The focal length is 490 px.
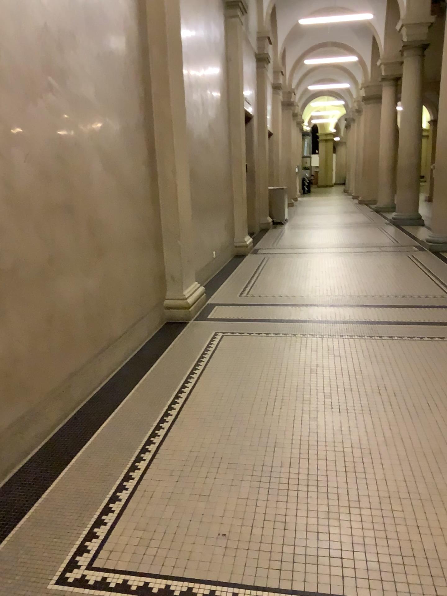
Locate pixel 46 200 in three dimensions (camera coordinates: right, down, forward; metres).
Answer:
(-0.99, -0.51, 2.77)

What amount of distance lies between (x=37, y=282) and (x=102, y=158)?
1.24m

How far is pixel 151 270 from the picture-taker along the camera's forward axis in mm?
4703

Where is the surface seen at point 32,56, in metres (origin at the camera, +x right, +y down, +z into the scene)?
(-1.01, -1.25, 2.62)

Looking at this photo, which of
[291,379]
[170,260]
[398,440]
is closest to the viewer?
[398,440]

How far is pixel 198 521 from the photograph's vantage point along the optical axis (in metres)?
2.07

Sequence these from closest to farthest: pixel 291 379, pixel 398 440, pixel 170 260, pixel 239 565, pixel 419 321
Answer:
pixel 239 565
pixel 398 440
pixel 291 379
pixel 419 321
pixel 170 260

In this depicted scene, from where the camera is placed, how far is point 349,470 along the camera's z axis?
2.38m

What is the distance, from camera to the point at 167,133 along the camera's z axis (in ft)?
15.4

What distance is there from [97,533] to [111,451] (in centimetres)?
63

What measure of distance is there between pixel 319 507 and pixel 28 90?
2.48 meters

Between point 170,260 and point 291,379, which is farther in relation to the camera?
point 170,260

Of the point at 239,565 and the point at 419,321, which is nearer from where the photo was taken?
the point at 239,565

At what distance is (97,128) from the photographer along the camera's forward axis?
3.44m

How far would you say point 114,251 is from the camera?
12.4 feet

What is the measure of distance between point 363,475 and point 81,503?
1.30 meters

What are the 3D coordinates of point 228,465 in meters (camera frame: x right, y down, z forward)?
(0.03, 0.87, 2.47)

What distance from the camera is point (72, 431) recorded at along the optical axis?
2.86 m

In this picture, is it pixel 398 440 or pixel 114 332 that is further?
pixel 114 332

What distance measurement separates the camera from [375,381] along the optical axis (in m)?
3.37

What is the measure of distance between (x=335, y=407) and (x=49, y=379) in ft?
5.58

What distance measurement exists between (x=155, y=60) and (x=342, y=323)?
2965 millimetres

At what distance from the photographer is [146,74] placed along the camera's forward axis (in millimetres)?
4449
